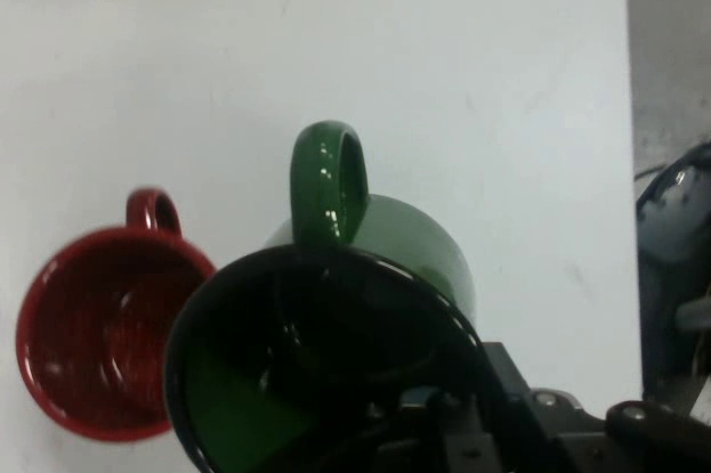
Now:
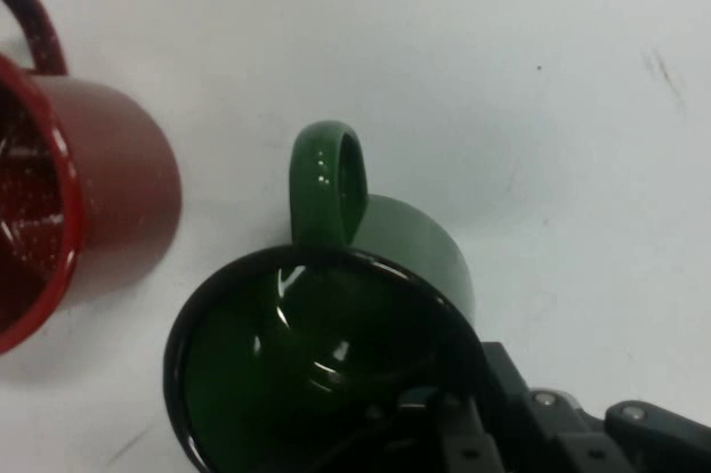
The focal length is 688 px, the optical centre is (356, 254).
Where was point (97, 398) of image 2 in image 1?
out of view
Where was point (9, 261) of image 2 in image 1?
[117, 391]
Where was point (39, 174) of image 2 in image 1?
[148, 327]
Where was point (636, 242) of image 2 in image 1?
[572, 381]
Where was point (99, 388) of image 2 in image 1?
out of view
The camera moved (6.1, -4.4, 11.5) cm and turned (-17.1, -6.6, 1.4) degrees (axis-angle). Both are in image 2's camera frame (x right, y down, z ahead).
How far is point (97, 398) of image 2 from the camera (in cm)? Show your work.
In image 1: out of view, so can't triangulate
Depth by eye ≈ 32.0 cm
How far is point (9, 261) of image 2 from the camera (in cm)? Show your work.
In image 1: (117, 391)
Lens distortion: small
With the camera's turn undone = (117, 391) rotated by (17.1, 6.6, -1.4) degrees = (207, 187)
Parallax in x = 207 − 9 = 198 px
Pixels from centre = 207 − 356 = -149 px
Depth = (focal length × move right − pixels from centre × move ahead) / parallax = (688 × 6.1 − (-149) × 11.5) / 198 = (4196.8 − (-1713.5)) / 198 = 5910.3 / 198 = 29.9 cm
